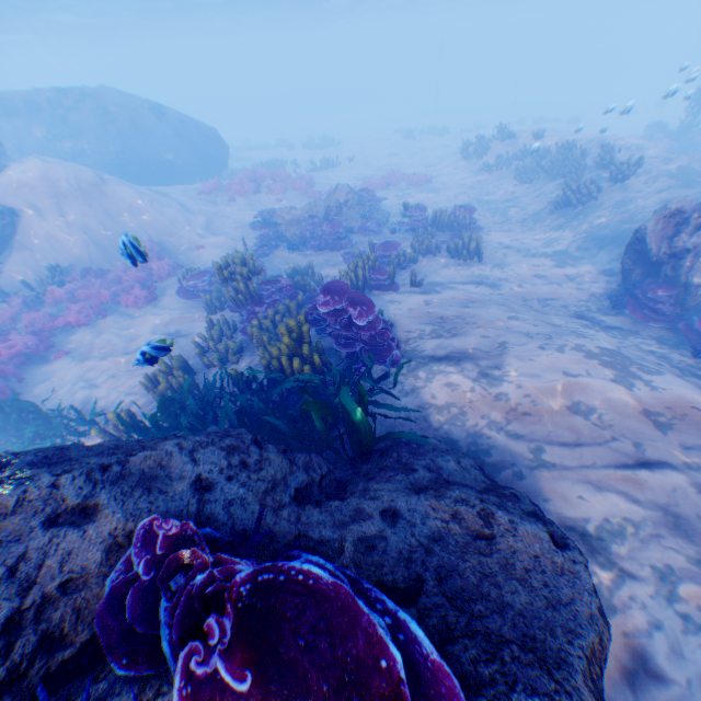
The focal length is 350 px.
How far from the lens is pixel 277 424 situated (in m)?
4.70

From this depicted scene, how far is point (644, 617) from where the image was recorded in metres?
3.12

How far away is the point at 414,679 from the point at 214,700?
1.03m

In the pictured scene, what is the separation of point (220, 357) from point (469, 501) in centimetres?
666

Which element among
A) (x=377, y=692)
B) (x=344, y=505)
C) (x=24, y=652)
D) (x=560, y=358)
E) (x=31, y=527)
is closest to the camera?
(x=377, y=692)

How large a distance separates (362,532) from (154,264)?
1430 centimetres

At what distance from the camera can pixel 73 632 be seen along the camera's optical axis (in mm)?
2113

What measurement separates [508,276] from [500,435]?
8.16 meters

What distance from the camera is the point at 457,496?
3.21 metres

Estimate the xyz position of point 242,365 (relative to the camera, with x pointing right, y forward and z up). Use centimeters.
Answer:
(-249, 809, -34)

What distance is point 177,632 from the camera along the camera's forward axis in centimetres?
169

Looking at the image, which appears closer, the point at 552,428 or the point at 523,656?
the point at 523,656

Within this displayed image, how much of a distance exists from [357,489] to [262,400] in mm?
2528

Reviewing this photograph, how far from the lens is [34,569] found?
2203 millimetres

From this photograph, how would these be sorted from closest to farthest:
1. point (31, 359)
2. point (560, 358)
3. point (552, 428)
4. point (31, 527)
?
point (31, 527)
point (552, 428)
point (560, 358)
point (31, 359)

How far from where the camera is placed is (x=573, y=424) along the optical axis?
4734mm

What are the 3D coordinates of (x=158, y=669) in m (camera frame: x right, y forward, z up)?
(-1.00, 1.83, -1.67)

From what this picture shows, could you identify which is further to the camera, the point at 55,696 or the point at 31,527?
the point at 31,527

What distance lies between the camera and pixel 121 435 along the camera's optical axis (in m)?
7.32

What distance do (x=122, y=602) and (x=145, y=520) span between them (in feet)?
1.74

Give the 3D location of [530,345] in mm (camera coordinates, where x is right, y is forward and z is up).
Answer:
(3245, 6312, 89)

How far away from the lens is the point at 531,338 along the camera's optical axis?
21.5ft

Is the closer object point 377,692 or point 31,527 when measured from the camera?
point 377,692
